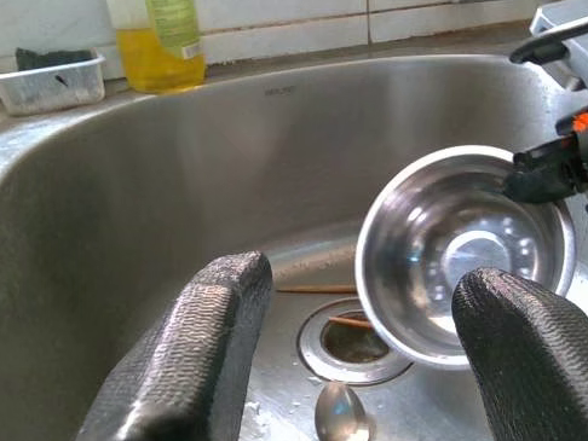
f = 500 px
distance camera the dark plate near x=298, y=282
Dark plate not found

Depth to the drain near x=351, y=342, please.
42.1 centimetres

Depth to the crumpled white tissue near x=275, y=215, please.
Not in the image

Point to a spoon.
x=341, y=417

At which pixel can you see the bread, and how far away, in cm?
Not found

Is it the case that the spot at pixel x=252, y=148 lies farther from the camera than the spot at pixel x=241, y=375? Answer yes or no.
Yes

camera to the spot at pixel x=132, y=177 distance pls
40.3 centimetres

